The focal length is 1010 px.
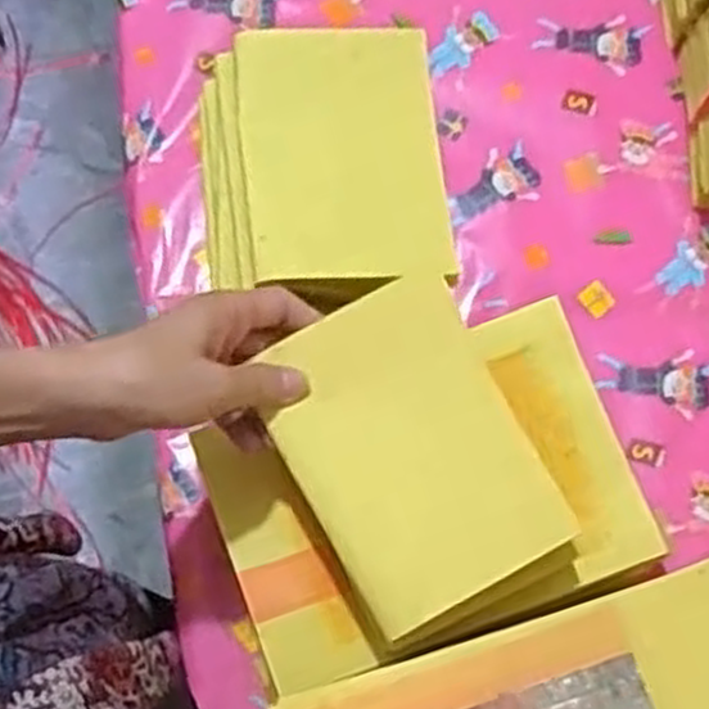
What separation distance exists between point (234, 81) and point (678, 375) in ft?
1.091

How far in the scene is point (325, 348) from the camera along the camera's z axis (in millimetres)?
528

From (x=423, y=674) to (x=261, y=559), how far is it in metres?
0.137

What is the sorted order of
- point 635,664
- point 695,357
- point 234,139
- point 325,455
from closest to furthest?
point 635,664, point 325,455, point 234,139, point 695,357

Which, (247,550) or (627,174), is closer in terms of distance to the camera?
(247,550)

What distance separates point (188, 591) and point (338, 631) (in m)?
0.121

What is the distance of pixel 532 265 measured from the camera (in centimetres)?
68.3

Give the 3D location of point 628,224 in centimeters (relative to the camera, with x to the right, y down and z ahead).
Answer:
(18.5, -8.6, 69.3)

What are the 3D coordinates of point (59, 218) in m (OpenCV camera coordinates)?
(-0.428, -0.193, 1.501)

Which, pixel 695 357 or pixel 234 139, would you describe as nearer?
pixel 234 139

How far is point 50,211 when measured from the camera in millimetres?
1500

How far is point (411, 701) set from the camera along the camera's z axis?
1.441ft

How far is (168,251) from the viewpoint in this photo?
0.688 m

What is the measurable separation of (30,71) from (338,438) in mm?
1249

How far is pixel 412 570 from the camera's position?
0.491 m

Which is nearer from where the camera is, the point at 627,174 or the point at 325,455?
the point at 325,455

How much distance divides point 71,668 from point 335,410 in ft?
0.587

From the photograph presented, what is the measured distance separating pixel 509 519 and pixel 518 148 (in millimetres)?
305

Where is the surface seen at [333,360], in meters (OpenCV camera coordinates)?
(-0.011, 0.004, 0.526)

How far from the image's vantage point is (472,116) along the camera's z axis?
714 millimetres

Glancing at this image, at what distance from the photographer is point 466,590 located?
48.9 centimetres

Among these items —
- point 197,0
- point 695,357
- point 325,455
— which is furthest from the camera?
point 197,0

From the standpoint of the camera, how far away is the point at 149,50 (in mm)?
723
